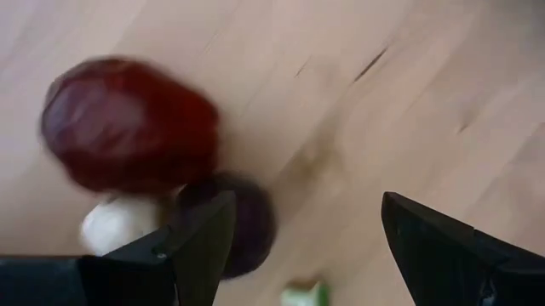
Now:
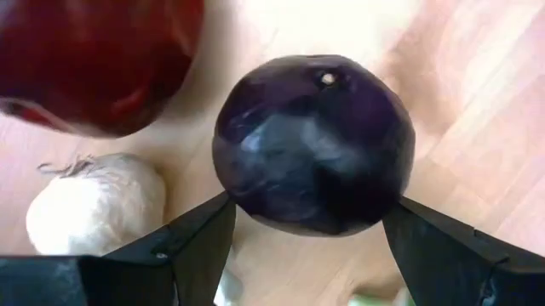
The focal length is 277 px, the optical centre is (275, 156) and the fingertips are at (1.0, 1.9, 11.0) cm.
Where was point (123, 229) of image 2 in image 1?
[140, 233]
